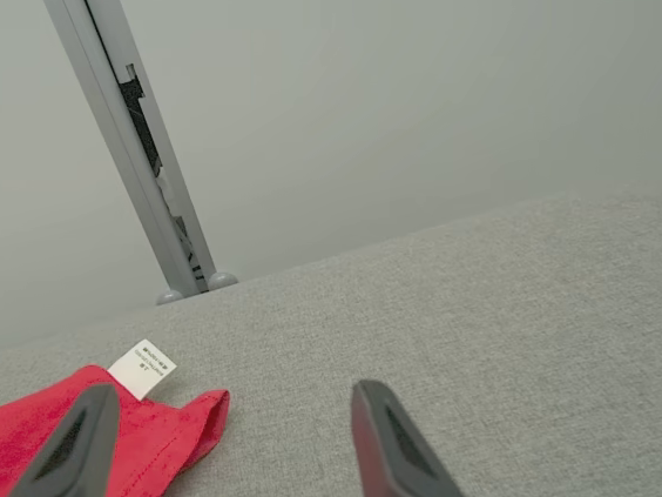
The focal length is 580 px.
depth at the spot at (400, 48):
0.673 m
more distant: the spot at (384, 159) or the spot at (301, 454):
the spot at (384, 159)
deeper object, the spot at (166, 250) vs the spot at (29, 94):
the spot at (166, 250)
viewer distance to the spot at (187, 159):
0.676 m
